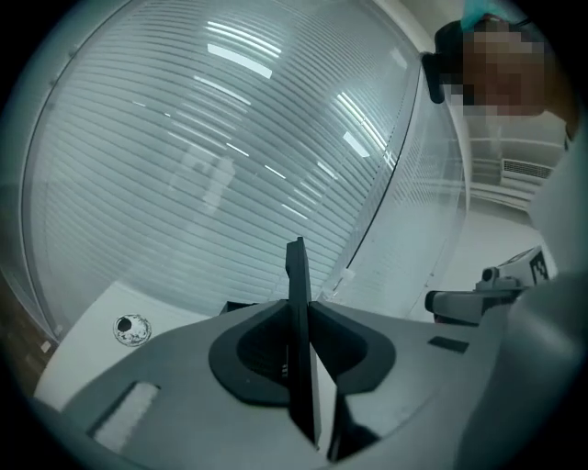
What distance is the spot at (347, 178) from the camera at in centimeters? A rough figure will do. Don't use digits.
Thirty-five centimetres

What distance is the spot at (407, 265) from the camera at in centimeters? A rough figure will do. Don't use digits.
Fifty-nine centimetres

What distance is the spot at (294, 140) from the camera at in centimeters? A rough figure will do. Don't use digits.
Twenty-seven centimetres

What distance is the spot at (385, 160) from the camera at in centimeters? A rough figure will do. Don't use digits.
Thirty-eight centimetres

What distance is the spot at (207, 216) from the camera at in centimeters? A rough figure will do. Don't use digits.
Twenty-five centimetres

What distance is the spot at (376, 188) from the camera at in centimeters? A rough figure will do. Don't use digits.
Thirty-nine centimetres

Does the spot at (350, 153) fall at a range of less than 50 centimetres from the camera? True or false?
True

